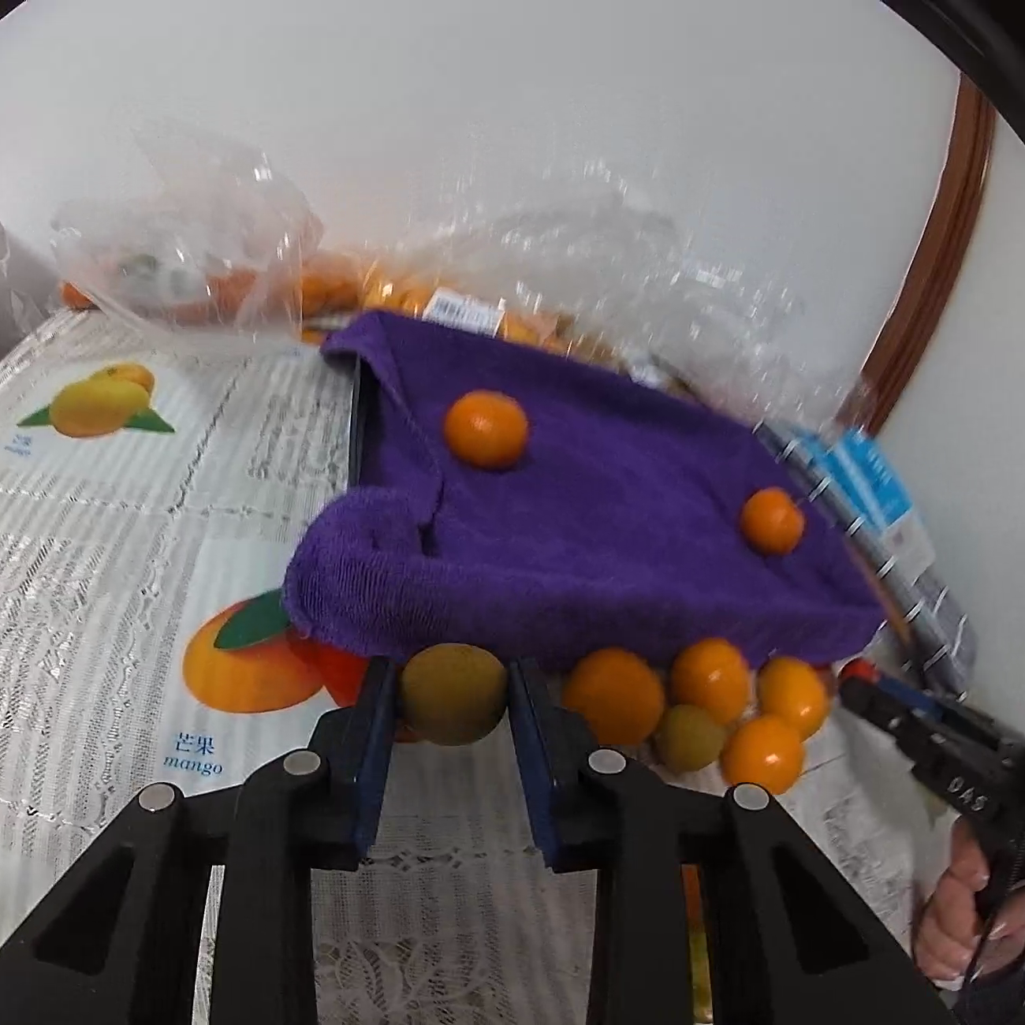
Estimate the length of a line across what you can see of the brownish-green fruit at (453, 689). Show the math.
Actual span ≈ 2.5 cm
Edge pixels: (453, 643), (453, 745)
Span in the image = 745 - 643 = 102 px
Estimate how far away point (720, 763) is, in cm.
15.0
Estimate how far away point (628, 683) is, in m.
0.137
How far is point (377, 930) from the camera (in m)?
0.091
